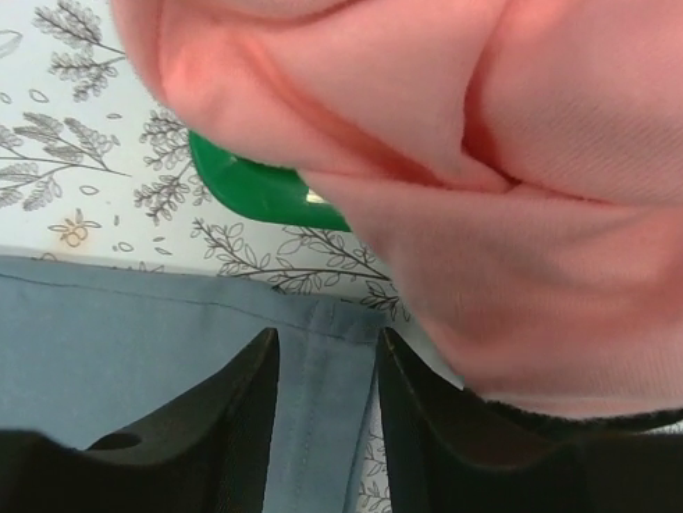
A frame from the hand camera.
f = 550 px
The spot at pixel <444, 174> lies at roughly 79 millimeters from the camera.
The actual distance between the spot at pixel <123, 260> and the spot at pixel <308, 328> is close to 70 millimeters.
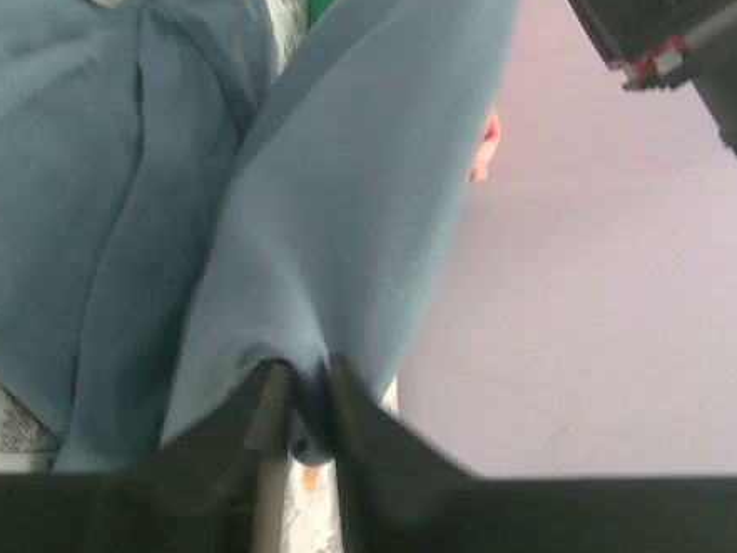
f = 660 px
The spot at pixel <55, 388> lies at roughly 198 millimeters from the camera.
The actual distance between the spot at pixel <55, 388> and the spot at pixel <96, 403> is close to 15 millimeters.
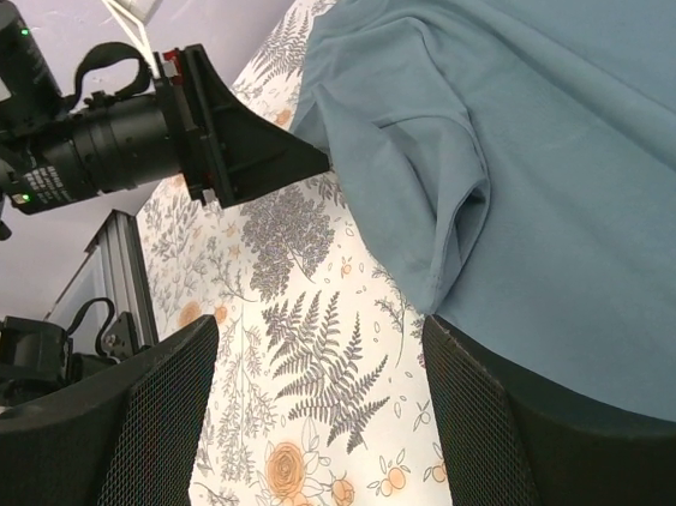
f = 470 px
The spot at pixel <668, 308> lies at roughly 229 millimeters from the camera.
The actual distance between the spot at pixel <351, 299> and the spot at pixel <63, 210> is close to 553 millimeters.
